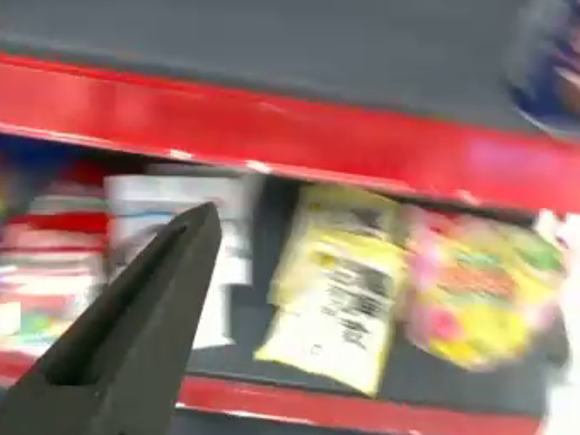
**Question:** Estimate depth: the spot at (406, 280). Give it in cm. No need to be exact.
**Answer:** around 62 centimeters

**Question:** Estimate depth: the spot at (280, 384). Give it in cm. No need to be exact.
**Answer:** around 64 centimeters

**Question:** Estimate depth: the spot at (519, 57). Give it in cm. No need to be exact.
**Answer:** around 32 centimeters

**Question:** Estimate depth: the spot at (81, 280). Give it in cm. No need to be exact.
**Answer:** around 68 centimeters

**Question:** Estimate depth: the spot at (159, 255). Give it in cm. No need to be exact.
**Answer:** around 11 centimeters

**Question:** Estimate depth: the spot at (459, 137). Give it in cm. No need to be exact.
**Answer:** around 28 centimeters

